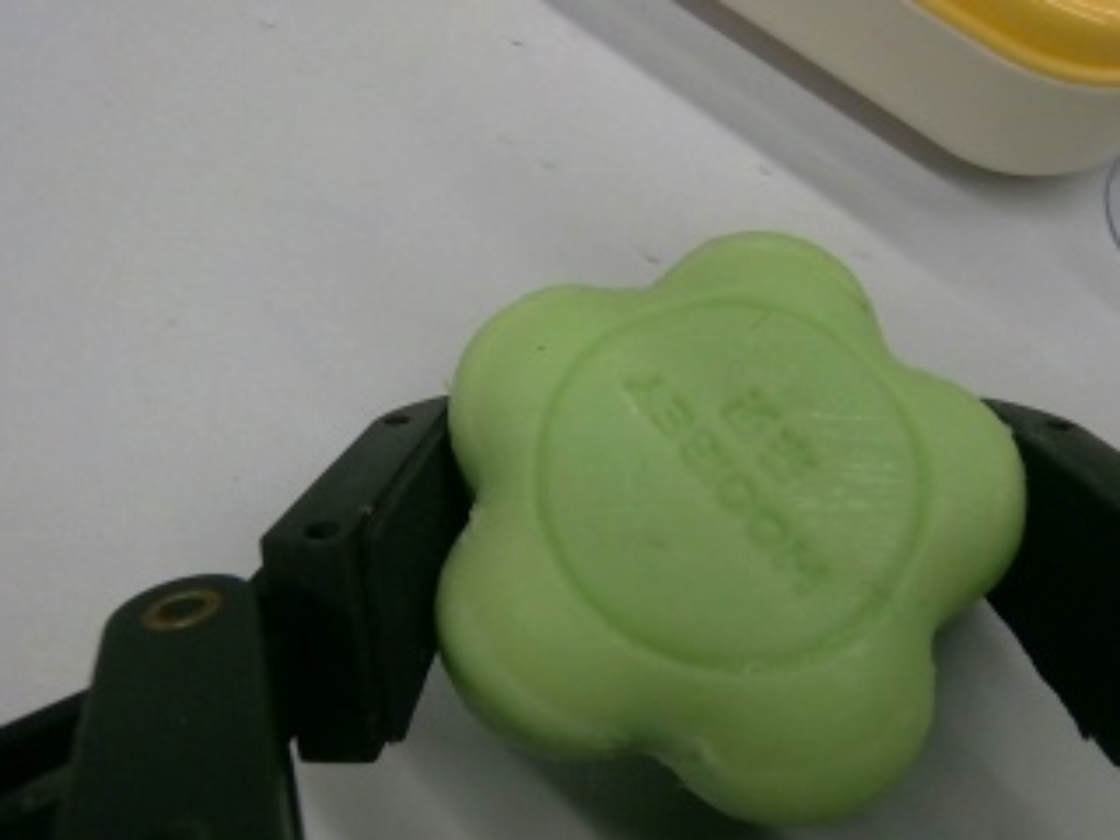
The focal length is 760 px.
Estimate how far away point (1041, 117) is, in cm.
11.2
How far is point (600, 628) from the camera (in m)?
0.07
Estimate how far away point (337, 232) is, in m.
0.12
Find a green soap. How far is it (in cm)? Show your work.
Location: (747, 516)
Opposite edges: (451, 424), (977, 597)
Apparent size = √((977 - 451)² + (597 - 424)²) = 554 px
Actual size ≈ 5.0 cm
Depth = focal length × actual size / apparent size = 760 × 5.0 / 554 = 6.9 cm
